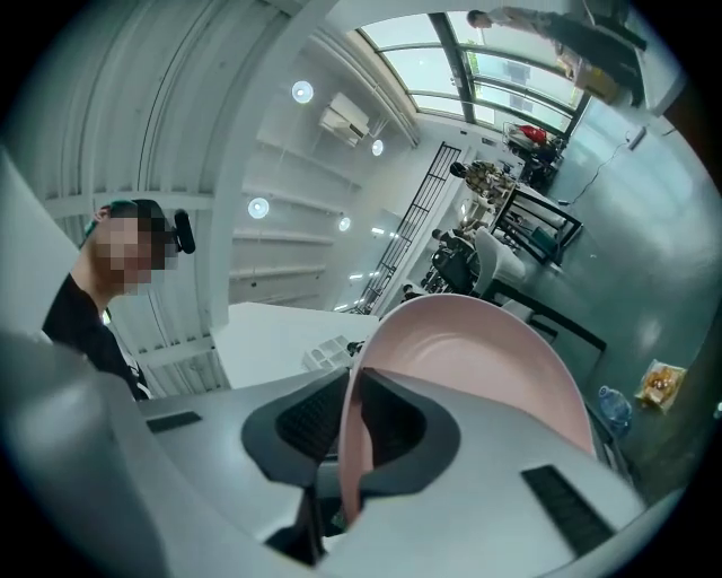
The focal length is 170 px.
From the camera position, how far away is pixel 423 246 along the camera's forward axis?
500.4cm

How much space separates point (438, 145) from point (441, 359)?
259.01 inches

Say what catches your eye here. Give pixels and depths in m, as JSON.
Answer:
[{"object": "plate", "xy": [473, 351], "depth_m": 0.151}]

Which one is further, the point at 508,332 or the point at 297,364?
the point at 297,364

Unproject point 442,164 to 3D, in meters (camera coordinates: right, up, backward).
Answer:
(2.601, 3.765, -4.323)

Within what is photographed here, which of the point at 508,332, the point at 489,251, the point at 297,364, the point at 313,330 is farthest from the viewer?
the point at 313,330

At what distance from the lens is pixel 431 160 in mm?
4474

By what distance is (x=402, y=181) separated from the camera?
204.35 inches

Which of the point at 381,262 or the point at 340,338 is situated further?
the point at 381,262

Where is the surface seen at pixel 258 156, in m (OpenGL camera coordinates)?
(-2.295, 2.943, -2.991)

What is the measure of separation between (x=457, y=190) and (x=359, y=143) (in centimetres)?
327.6

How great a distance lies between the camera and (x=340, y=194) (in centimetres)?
517.7

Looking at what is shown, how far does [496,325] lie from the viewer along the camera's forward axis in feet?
0.500

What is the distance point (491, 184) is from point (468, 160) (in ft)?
12.146

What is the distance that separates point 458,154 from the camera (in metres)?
3.981

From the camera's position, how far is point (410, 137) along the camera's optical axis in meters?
4.276

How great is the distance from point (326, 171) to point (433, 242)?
389.8cm

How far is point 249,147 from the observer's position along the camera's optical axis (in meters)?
0.930
